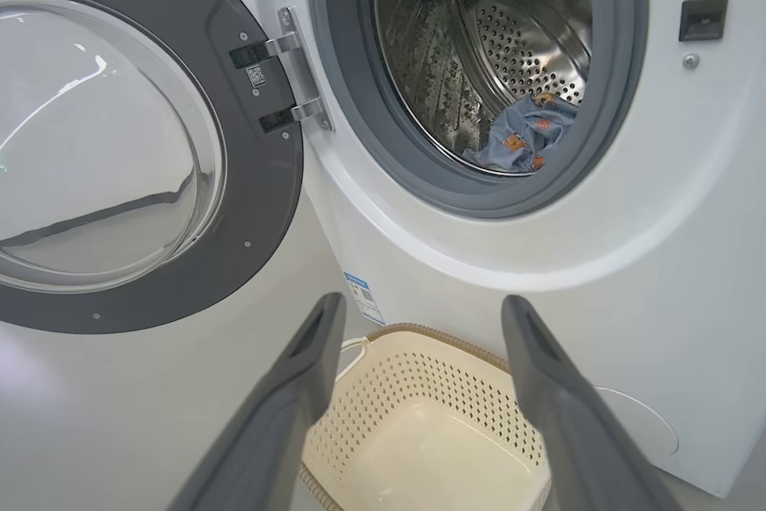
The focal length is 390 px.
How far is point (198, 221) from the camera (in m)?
0.456
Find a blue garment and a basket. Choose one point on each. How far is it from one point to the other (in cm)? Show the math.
Blue garment: pixel (530, 125), depth ~ 42.0 cm
Basket: pixel (423, 459), depth ~ 50.0 cm
Gap across the image ~ 42.1 cm
Depth gap = 50.0 - 42.0 = 8.0 cm
Straight-line distance = sqrt(gap across the image**2 + depth gap**2) = sqrt(42.1**2 + 8.0**2) = 42.9 cm
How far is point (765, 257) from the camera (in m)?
0.225
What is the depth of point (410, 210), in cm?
47.2
